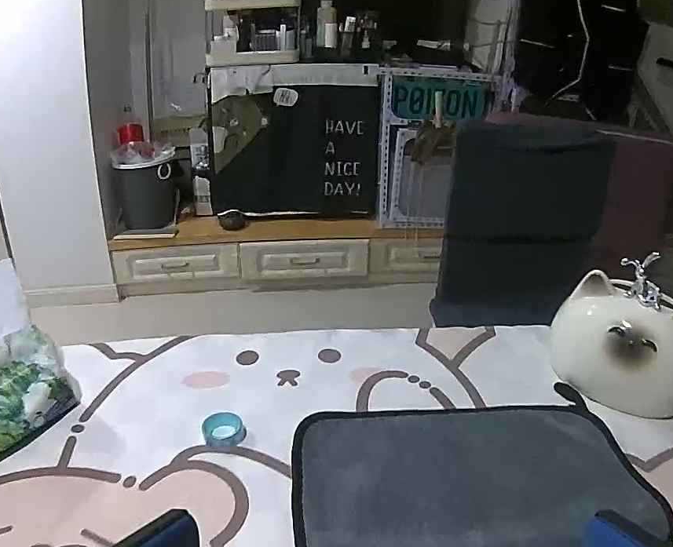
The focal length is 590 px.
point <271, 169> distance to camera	2170 millimeters
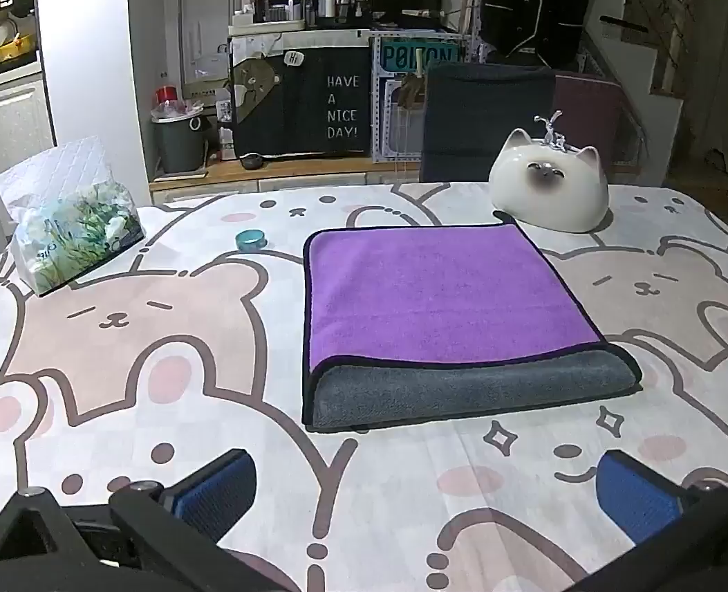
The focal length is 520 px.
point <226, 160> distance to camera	2355 millimeters
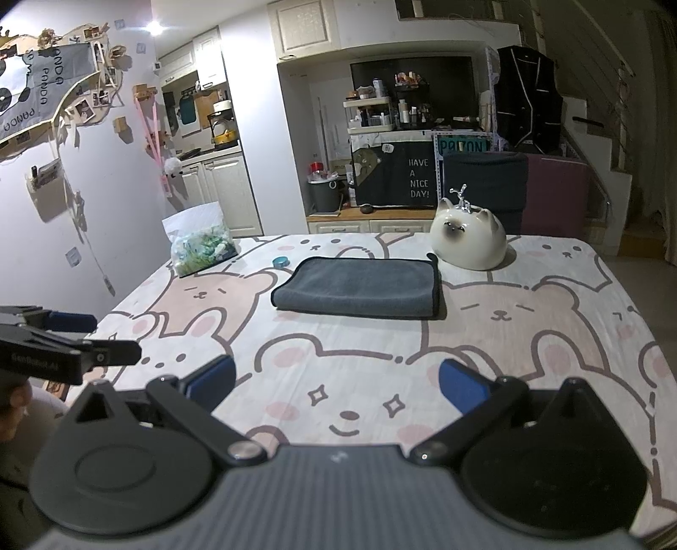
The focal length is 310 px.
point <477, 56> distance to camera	1676 millimeters
